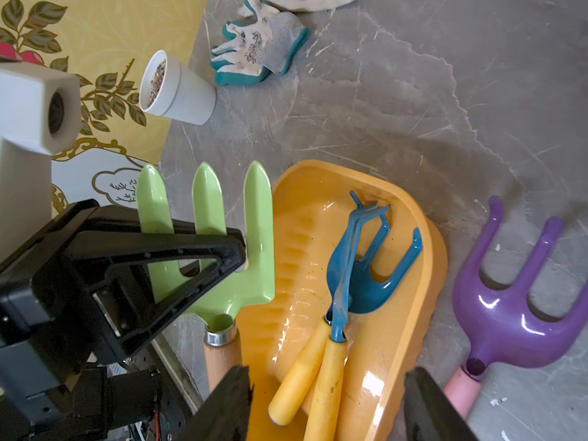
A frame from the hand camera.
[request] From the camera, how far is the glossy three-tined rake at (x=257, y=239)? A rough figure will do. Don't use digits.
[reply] Twenty centimetres.
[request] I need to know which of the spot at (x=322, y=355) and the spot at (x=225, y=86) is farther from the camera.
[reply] The spot at (x=225, y=86).
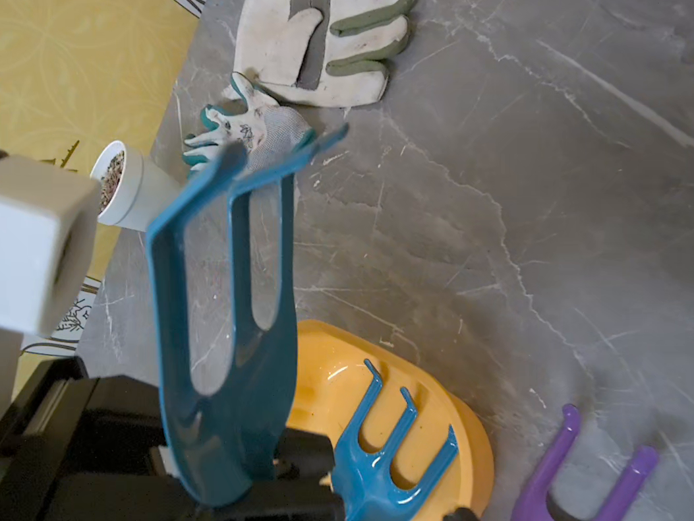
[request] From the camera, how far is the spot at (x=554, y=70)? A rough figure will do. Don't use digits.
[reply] Thirty-one centimetres.
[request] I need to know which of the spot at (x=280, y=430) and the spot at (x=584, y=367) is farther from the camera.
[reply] The spot at (x=584, y=367).
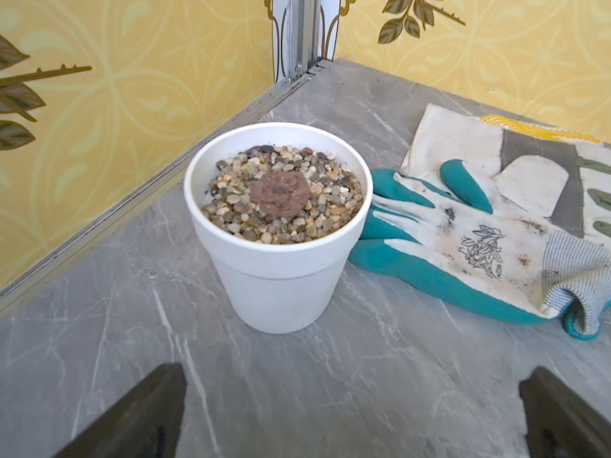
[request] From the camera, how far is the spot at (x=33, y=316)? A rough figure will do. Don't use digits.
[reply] Twenty-two centimetres.
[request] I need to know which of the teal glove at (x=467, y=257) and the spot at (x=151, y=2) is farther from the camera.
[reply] The spot at (x=151, y=2).
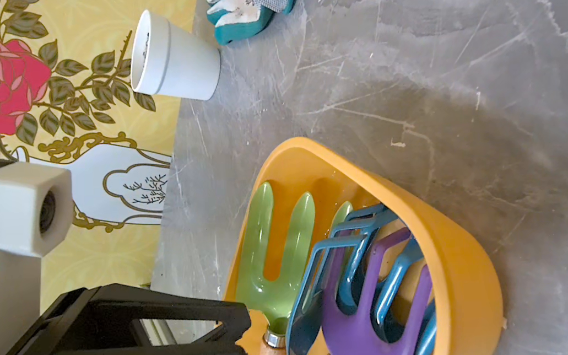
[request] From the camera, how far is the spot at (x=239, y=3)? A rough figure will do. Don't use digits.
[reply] Forty-five centimetres.
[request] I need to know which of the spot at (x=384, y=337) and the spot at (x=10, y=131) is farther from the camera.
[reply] The spot at (x=10, y=131).
